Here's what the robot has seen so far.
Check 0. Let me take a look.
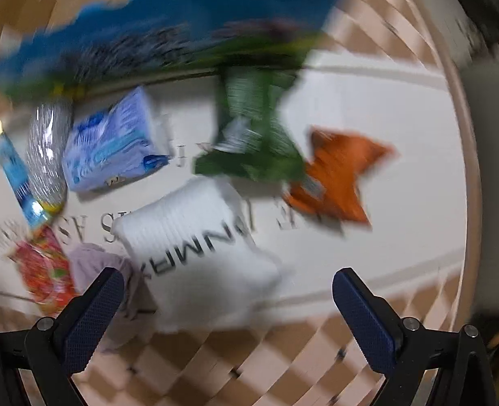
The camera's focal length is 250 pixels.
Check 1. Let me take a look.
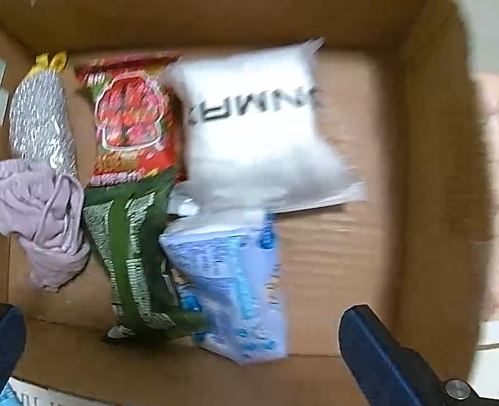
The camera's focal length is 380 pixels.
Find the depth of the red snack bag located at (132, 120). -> ~23.9 cm.
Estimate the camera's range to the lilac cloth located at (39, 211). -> ~20.4 cm.
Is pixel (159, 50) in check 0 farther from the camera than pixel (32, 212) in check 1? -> Nope.
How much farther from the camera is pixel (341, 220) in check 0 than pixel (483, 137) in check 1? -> 5.4 cm.
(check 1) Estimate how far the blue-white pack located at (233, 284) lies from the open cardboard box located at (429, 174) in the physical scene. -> ~14.5 cm.
